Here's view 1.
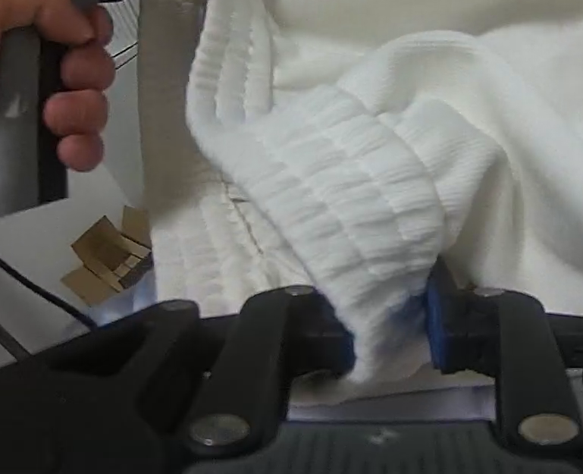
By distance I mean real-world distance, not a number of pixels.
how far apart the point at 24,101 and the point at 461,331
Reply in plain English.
The distance from the point at 24,101 to the point at 461,331 is 0.179 metres.

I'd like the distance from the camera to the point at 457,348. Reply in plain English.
From where the picture was taken, the point at 457,348 is about 0.088 metres away.

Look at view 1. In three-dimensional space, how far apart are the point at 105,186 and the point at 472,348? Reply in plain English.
Taking depth into account, the point at 105,186 and the point at 472,348 are 1.380 metres apart.

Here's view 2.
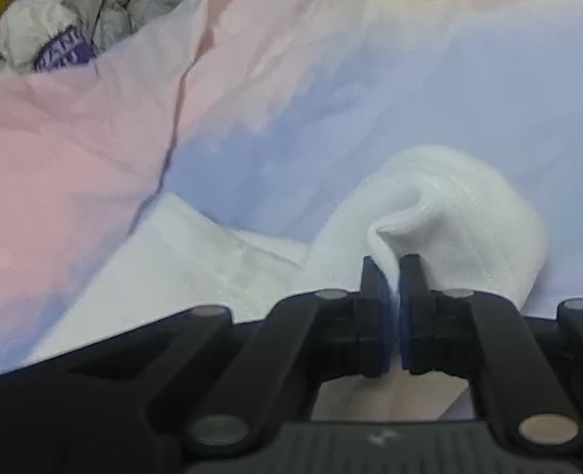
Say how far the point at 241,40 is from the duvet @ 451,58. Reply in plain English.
Taking depth into account, the point at 241,40 and the duvet @ 451,58 are 0.165 metres apart.

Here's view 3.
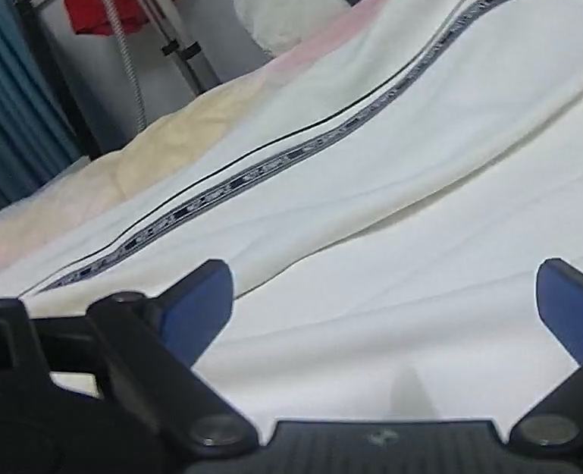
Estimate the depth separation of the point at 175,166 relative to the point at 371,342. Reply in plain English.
Depth-wise, the point at 175,166 exceeds the point at 371,342 by 0.311 metres.

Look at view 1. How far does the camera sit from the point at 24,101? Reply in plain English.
The point at 24,101 is at a depth of 0.193 metres.

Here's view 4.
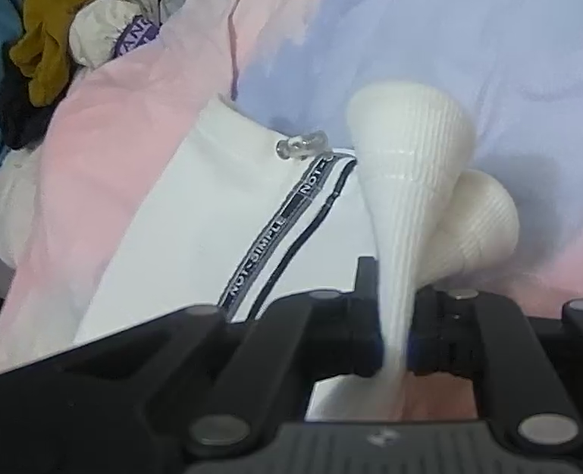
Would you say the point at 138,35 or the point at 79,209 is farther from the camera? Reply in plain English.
Comparing the point at 138,35 with the point at 79,209, the object at greater depth is the point at 138,35.

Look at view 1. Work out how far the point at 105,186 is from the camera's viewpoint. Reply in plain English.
The scene depth at the point at 105,186 is 1.366 metres.

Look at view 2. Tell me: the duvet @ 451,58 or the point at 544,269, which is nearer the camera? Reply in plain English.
Looking at the duvet @ 451,58 and the point at 544,269, the camera sits closer to the point at 544,269.

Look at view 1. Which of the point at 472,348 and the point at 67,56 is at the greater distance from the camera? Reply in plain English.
Between the point at 472,348 and the point at 67,56, the one lying at greater depth is the point at 67,56.

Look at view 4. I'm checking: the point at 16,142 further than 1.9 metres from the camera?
no

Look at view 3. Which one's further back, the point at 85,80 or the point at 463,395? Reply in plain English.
Comparing the point at 463,395 and the point at 85,80, the more distant object is the point at 85,80.

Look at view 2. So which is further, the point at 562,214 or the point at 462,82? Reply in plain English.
Depth comparison of the point at 562,214 and the point at 462,82: the farther is the point at 462,82.

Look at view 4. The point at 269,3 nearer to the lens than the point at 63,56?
yes

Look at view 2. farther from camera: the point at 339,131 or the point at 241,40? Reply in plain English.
Between the point at 339,131 and the point at 241,40, the greater distance from the camera belongs to the point at 241,40.

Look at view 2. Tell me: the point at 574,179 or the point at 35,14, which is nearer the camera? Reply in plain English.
Out of the point at 574,179 and the point at 35,14, closest to the camera is the point at 574,179.

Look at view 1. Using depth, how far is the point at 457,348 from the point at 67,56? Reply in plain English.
The point at 457,348 and the point at 67,56 are 0.188 metres apart.

